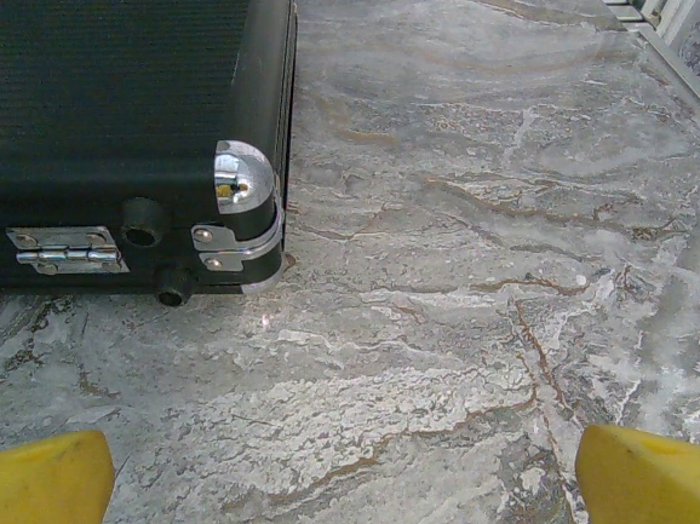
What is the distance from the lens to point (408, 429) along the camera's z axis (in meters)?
0.153

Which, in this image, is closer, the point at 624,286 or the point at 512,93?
the point at 624,286

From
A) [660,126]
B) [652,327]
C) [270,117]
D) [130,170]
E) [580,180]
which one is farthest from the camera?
[660,126]

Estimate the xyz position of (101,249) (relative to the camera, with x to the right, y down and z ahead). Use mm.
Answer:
(-79, -4, 149)

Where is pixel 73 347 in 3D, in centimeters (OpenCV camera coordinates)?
(-10.0, 3.1, 16.8)

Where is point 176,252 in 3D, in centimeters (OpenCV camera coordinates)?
(-5.6, -0.3, 15.2)

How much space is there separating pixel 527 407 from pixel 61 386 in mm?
159

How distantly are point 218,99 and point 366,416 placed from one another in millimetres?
114

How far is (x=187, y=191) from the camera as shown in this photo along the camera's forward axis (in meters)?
0.135

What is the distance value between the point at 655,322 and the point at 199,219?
171mm

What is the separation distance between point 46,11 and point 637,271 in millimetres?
264

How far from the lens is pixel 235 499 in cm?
13.8

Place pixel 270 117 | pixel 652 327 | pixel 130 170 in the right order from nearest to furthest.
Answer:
pixel 130 170, pixel 270 117, pixel 652 327

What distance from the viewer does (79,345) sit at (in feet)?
0.551

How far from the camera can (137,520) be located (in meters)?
0.133

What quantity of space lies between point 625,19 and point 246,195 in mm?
390

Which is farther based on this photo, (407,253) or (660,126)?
(660,126)

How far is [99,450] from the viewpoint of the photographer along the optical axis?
8.9 cm

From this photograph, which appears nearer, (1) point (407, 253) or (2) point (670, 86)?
(1) point (407, 253)

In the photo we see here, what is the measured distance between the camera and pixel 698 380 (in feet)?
0.546

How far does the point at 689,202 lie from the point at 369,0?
252mm

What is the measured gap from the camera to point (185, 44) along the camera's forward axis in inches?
6.88

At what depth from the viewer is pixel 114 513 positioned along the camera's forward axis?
0.134 metres
